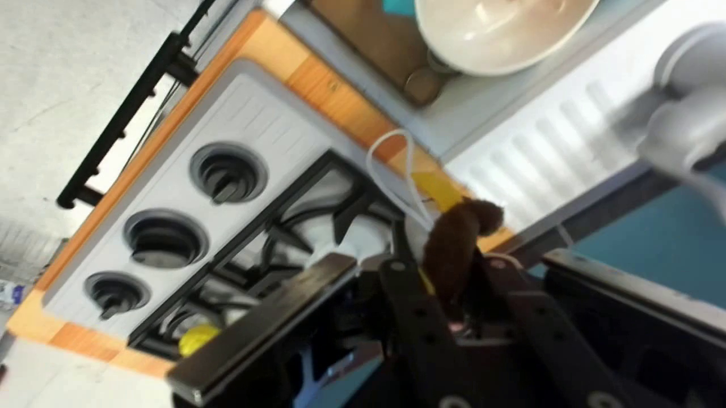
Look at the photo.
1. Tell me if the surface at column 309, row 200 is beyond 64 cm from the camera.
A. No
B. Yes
A
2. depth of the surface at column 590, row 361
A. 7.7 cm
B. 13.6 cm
A
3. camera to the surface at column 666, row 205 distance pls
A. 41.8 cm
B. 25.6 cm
B
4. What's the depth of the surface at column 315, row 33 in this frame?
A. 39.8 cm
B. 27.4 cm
B
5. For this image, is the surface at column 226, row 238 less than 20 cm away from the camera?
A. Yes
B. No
B
